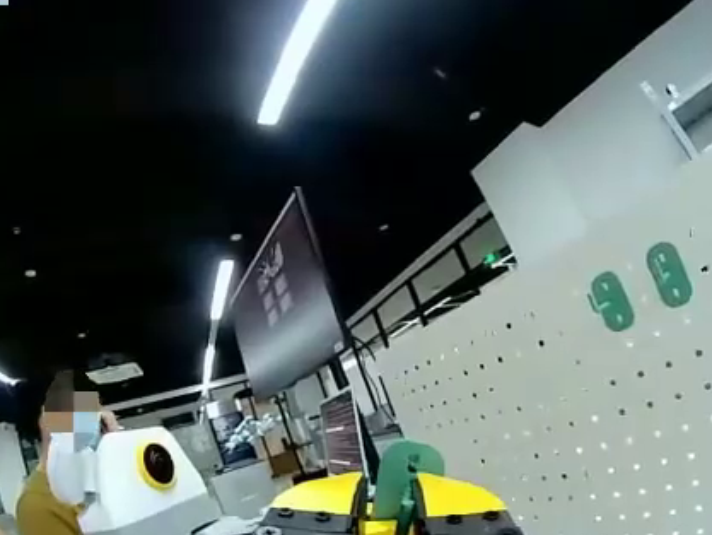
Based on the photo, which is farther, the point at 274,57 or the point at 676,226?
the point at 274,57

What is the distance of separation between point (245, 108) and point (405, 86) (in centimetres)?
103.8

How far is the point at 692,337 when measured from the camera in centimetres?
15.9

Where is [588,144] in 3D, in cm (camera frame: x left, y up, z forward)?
(-175.1, 100.5, 225.5)

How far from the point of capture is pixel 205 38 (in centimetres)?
147.5

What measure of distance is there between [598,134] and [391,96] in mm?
1580

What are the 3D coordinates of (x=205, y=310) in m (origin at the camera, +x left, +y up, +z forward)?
(1.784, -0.469, 3.999)

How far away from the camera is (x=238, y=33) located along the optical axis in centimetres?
151.5

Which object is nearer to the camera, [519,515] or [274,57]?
[519,515]

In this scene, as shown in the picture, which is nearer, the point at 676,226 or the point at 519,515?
the point at 676,226

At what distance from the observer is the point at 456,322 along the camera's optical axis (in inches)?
14.16

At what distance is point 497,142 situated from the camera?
283.3 centimetres

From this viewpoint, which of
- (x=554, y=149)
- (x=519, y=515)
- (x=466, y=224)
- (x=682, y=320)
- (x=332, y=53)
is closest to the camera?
(x=682, y=320)

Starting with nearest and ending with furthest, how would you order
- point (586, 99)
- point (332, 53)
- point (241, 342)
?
point (241, 342)
point (332, 53)
point (586, 99)

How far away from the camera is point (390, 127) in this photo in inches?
98.78

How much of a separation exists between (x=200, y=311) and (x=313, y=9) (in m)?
3.56

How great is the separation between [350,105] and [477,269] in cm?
241.4

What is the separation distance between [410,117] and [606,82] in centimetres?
159.0

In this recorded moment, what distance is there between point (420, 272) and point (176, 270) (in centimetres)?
293.1

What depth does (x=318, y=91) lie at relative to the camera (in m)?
2.08

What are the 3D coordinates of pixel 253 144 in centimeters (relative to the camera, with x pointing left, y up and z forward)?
(69.3, 83.7, 227.4)

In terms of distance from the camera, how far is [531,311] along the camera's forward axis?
280mm

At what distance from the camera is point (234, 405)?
4787mm
